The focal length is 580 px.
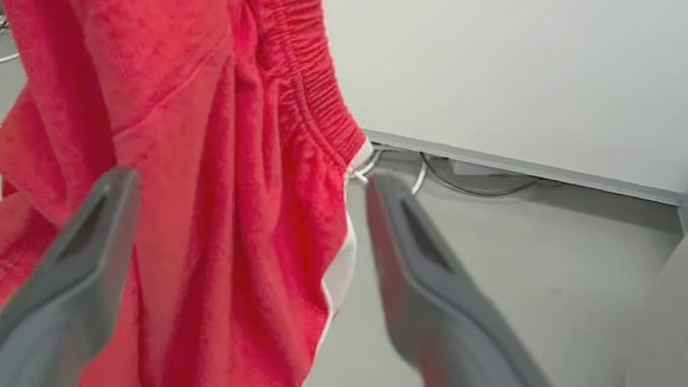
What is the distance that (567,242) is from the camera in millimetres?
809

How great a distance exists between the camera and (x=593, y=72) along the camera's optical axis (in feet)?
2.30

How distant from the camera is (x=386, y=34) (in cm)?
74.1

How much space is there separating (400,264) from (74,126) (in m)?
0.09

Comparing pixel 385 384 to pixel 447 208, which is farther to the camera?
pixel 447 208

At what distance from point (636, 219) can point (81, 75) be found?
855mm

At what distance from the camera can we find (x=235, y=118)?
0.462ft

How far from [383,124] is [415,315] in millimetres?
759

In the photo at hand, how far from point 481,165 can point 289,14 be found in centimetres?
71.3

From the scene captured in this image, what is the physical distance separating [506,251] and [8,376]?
2.529 feet

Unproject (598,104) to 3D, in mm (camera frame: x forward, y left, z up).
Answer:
(723, -296, 106)

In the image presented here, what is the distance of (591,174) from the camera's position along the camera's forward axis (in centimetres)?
78.6

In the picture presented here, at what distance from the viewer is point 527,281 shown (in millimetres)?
753

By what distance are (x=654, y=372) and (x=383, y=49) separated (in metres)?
0.47

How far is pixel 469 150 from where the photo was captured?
0.82 m

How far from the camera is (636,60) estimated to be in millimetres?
678

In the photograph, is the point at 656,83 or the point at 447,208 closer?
the point at 656,83

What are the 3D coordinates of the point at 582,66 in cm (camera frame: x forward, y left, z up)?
(70.0, -27.0, 14.7)

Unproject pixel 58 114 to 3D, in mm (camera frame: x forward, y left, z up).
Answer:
(126, 66, 18)

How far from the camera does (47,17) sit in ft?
0.38
